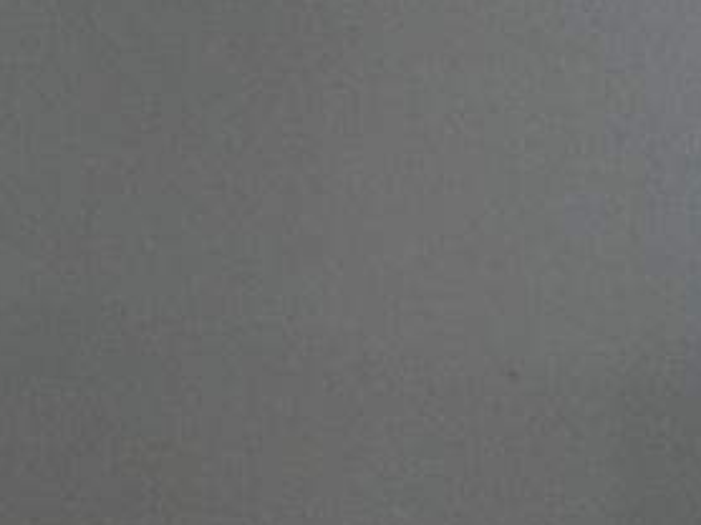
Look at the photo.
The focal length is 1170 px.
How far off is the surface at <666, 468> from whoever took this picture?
About 0.319 m
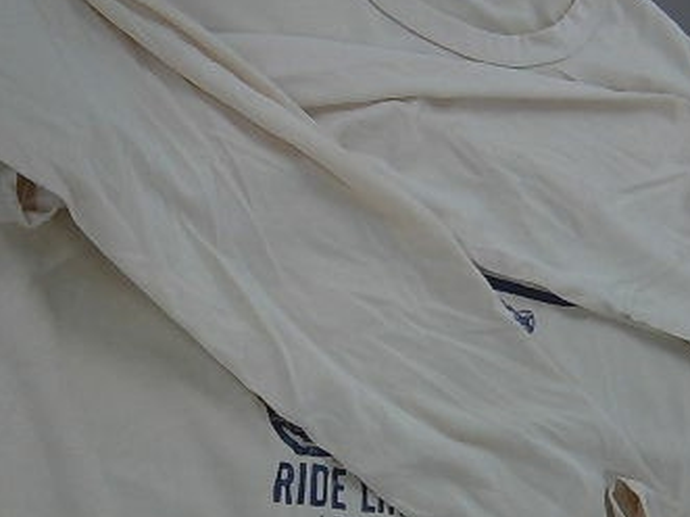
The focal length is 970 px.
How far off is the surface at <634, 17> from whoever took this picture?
About 0.564 m
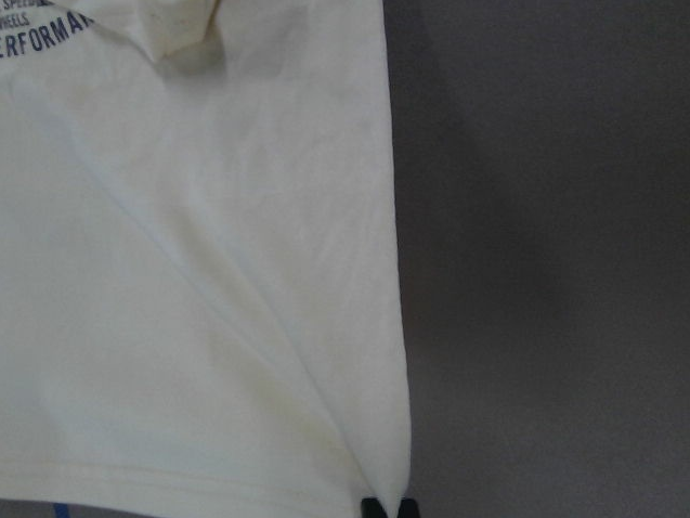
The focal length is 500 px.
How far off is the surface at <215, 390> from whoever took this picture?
About 0.245 m
